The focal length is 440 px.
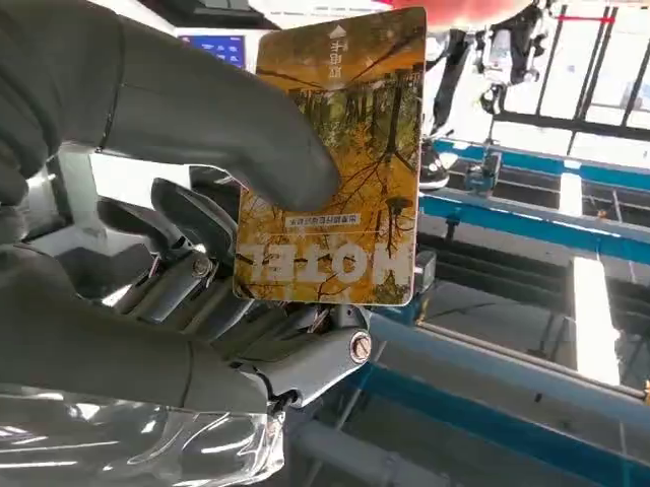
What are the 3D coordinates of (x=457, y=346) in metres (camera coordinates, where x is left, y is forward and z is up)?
(-0.707, 2.327, -0.550)

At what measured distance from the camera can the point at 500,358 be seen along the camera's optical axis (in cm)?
224.6

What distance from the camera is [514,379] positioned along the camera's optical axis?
7.345ft

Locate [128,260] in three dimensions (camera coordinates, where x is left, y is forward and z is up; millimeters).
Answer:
(1600, 3587, -137)

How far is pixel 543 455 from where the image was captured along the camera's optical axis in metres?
1.91

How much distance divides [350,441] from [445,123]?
1551 millimetres

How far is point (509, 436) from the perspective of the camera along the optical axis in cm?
196.9

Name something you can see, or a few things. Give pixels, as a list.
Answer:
- card (341, 159)

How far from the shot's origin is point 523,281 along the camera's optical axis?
10.666 feet

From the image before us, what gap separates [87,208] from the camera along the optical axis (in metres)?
3.50

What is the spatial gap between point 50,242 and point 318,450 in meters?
2.82

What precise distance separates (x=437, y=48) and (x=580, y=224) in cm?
283.7

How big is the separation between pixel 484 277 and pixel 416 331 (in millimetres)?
1180

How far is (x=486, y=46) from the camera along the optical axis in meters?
3.53

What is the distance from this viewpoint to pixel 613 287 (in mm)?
3220
